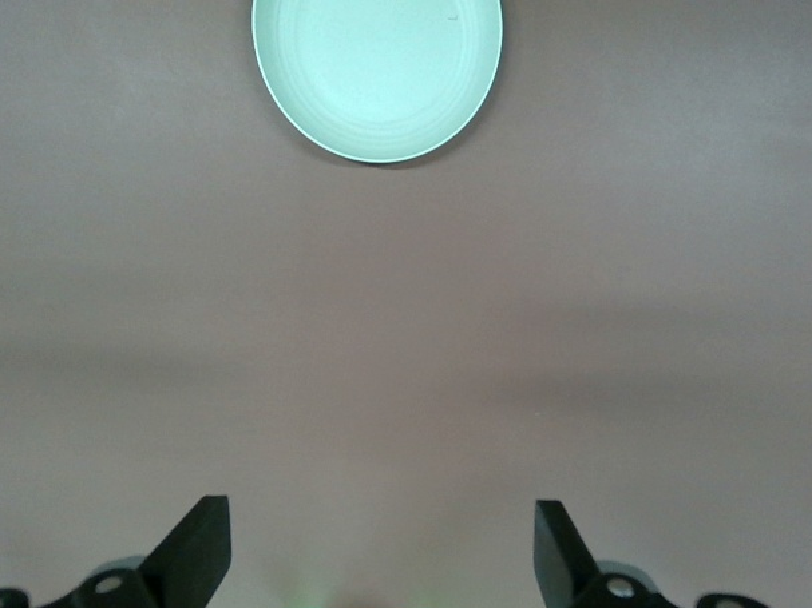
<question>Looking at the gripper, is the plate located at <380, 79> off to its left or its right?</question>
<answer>I'd say left.</answer>
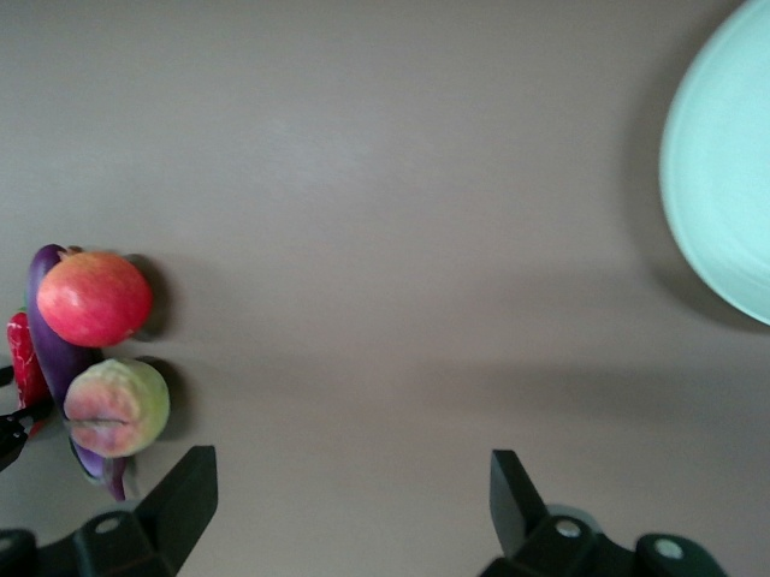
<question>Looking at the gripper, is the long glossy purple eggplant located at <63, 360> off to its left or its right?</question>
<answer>I'd say left.</answer>
